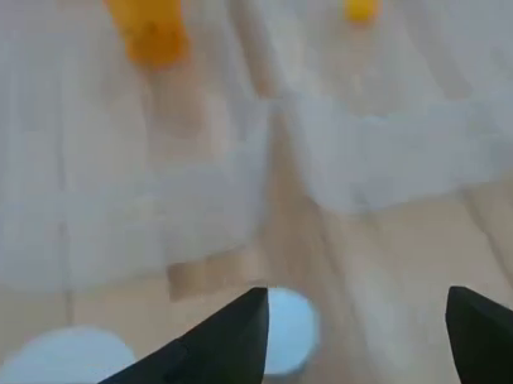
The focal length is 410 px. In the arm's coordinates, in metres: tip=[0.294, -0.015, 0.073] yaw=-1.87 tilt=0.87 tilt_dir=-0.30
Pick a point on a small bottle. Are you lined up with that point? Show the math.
Small bottle: at (148, 19)
Going straight down, the gripper lands at: (332, 361)
Error right in the image ~ -0.100 m
Error up in the image ~ 0.171 m
Image right, in the arm's axes = (cos(yaw), sin(yaw)) = (cos(-1.87), sin(-1.87)) = (-0.295, -0.956)
Image up, in the arm's axes = (-sin(yaw), cos(yaw)) = (0.956, -0.295)
Move = error right * image right + error up * image up = -0.100 * (-0.295, -0.956) + 0.171 * (0.956, -0.295) = (0.193, 0.045) m
New position = tip + move = (0.294, -0.015) + (0.193, 0.045) = (0.487, 0.030) m
Length of the move = sqrt(0.193**2 + 0.045**2) = 0.198 m
Lined up (within 0.02 m)? 0.198 >= 0.02, so no
